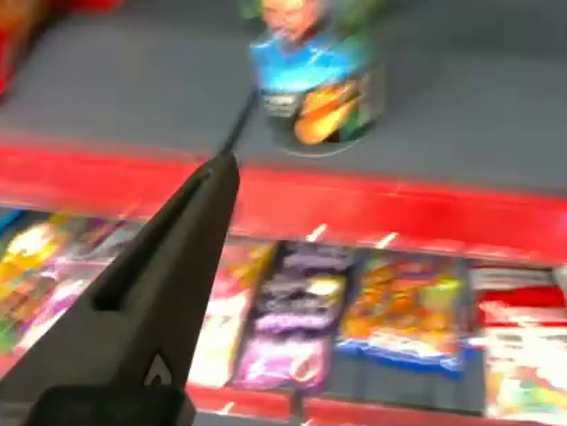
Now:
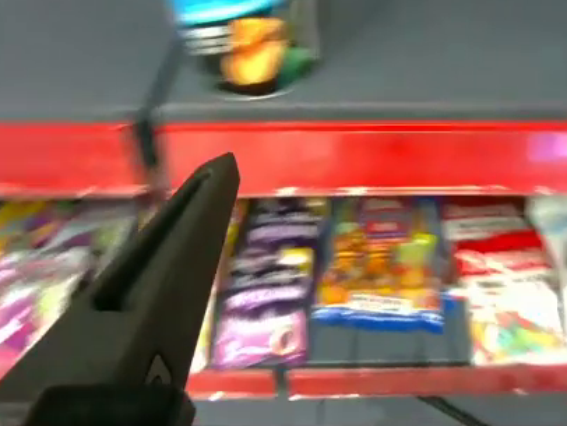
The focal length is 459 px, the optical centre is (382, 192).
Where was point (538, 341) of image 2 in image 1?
[554, 401]
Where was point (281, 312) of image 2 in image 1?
[305, 339]
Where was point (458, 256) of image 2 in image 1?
[482, 306]
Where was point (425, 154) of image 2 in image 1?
[461, 220]
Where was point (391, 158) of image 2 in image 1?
[430, 221]
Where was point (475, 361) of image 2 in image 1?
[488, 412]
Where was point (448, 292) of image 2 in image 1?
[469, 340]
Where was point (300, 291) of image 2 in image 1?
[325, 321]
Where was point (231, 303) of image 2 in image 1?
[258, 325]
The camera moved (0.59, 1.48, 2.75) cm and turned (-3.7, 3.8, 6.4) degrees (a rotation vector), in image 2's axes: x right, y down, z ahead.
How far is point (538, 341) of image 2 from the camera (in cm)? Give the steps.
Match in image 1: (554, 401)
Lens distortion: small
Corrected for the turn = (554, 401) rotated by (3.7, -3.8, -6.4) degrees = (536, 344)
Parallax in y = 344 − 341 = 3 px, too small to triangulate
Depth ≈ 55.8 cm
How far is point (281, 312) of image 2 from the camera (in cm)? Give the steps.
Match in image 1: (305, 339)
Lens distortion: small
Corrected for the turn = (305, 339) rotated by (3.7, -3.8, -6.4) degrees = (290, 318)
Parallax in x = 290 − 281 = 9 px, too small to triangulate
Depth ≈ 56.8 cm
